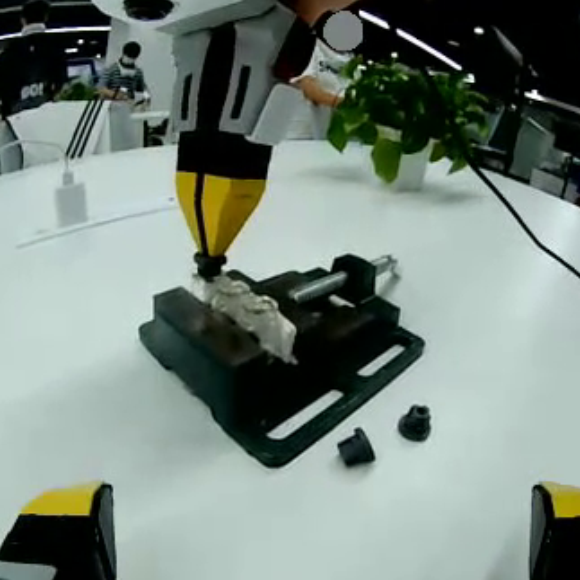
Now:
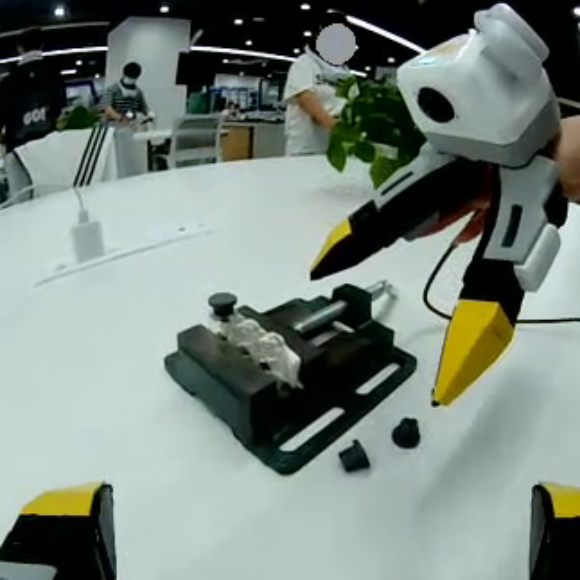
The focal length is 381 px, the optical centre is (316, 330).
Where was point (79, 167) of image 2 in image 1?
[72, 140]
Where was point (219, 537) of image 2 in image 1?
[192, 540]
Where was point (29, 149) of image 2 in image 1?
[22, 118]
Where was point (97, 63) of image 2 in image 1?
[99, 43]
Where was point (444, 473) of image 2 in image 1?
[458, 470]
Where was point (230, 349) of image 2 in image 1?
[215, 314]
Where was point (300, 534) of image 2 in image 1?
[290, 539]
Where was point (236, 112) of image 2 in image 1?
hidden
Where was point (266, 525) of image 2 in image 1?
[249, 527]
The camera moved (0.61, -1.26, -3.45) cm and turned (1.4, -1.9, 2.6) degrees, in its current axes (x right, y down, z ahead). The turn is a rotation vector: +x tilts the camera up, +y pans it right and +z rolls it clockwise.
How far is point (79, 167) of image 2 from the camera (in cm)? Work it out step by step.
In image 1: (72, 140)
Lens distortion: too large to triangulate
Estimated depth: about 90.5 cm
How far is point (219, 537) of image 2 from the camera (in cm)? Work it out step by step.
In image 1: (192, 540)
Lens distortion: too large to triangulate
Estimated depth: about 16.7 cm
